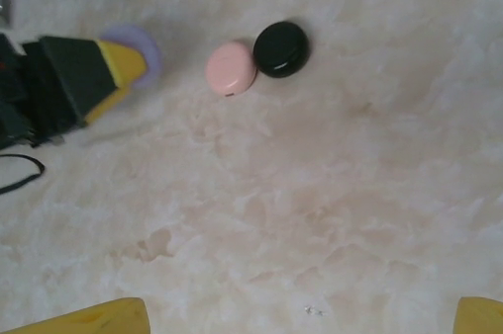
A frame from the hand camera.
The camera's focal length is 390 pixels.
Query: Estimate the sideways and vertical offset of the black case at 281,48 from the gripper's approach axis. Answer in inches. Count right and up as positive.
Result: -0.5, 0.9
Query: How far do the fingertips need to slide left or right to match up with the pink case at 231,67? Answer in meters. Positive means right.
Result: -0.058
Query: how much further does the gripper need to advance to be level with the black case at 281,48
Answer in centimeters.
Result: 26.0
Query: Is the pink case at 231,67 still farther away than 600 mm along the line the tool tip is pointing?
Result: no
